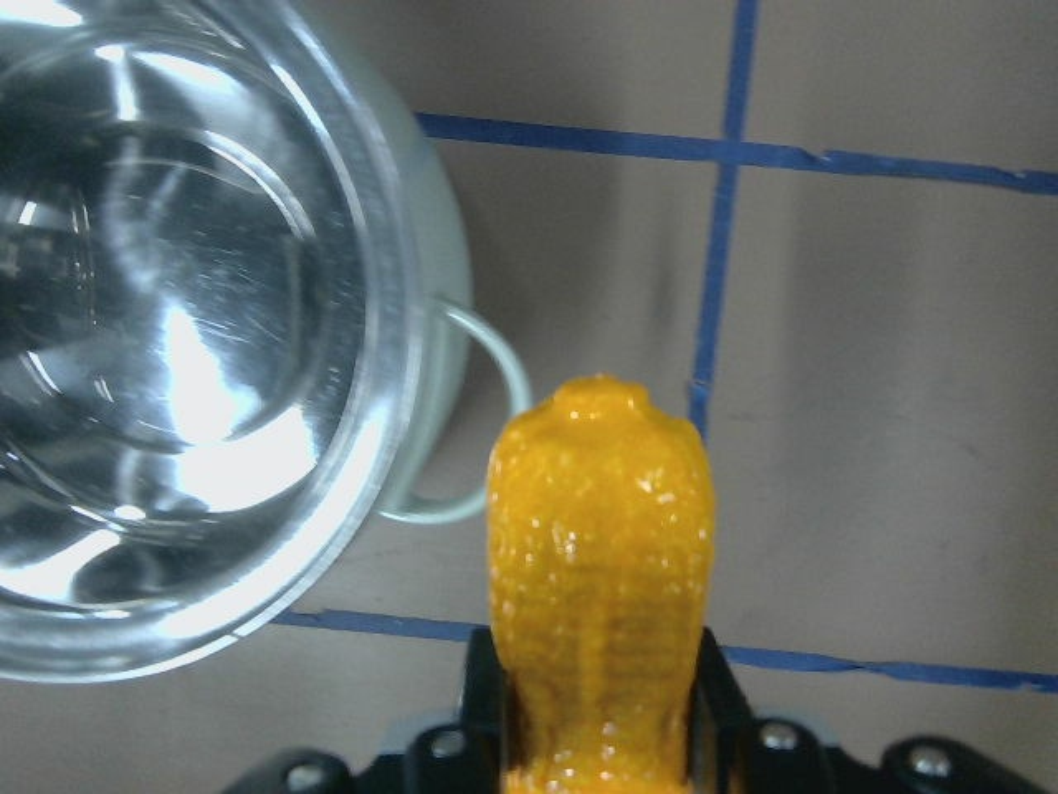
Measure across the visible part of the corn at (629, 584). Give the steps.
Actual span ≈ 4.0 cm
Edges: (490, 584), (708, 584)
Span in pixels = 708 − 490 = 218 px
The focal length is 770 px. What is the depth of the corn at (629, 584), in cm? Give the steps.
Depth = focal length × actual span ÷ span in pixels = 770 × 4.0 ÷ 218 = 14.1 cm
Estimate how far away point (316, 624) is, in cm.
36.9
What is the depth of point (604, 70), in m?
0.33
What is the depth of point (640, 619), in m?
0.14
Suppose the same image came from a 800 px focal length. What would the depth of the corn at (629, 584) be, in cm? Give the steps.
Depth = focal length × actual span ÷ span in pixels = 800 × 4.0 ÷ 218 = 14.7 cm
